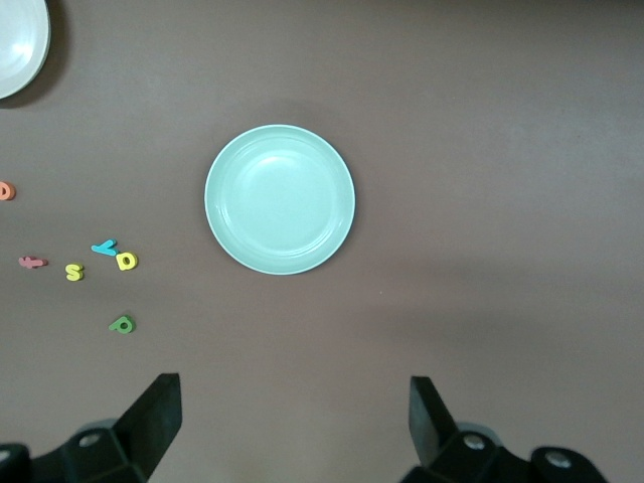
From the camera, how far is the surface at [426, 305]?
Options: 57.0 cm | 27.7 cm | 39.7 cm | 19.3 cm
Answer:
57.0 cm
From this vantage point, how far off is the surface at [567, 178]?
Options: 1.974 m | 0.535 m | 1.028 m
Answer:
0.535 m
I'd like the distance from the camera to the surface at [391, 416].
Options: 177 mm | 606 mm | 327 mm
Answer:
606 mm
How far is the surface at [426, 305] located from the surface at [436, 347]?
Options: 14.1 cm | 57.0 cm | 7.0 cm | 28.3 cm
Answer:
7.0 cm
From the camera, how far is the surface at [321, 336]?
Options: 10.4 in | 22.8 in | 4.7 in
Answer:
22.8 in
